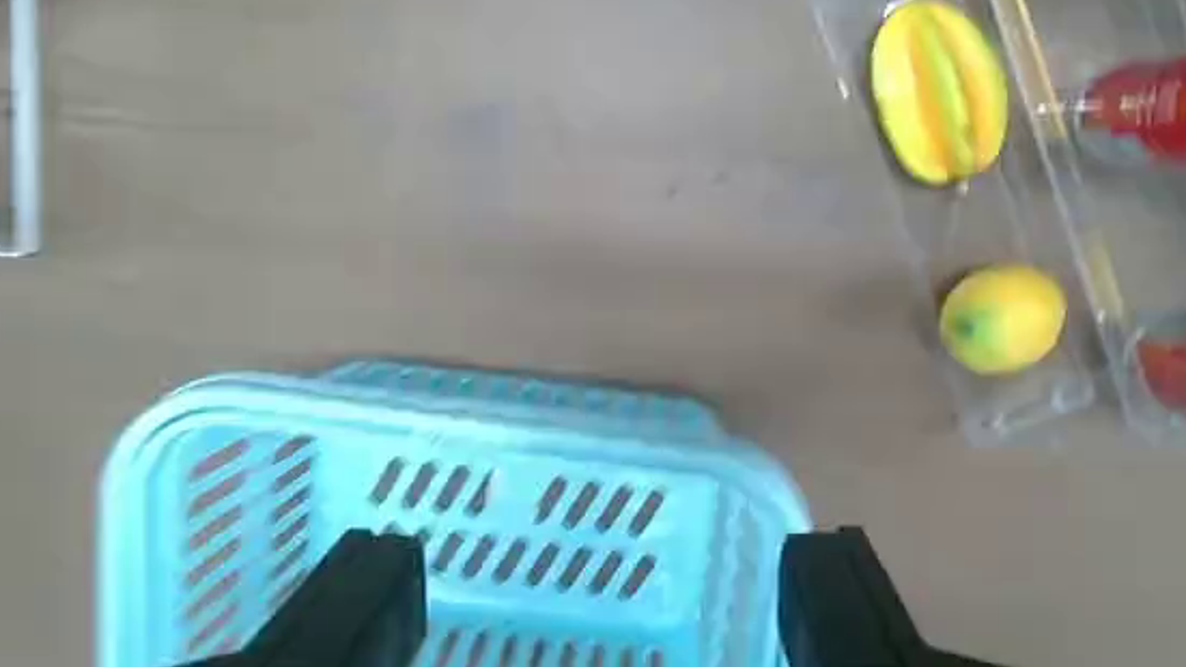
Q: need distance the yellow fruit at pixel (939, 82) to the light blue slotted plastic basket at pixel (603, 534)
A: Roughly 13.9 inches in a straight line.
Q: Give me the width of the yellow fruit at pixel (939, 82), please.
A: About 2.9 inches across.
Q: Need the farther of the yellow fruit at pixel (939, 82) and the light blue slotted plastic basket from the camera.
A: I think the light blue slotted plastic basket.
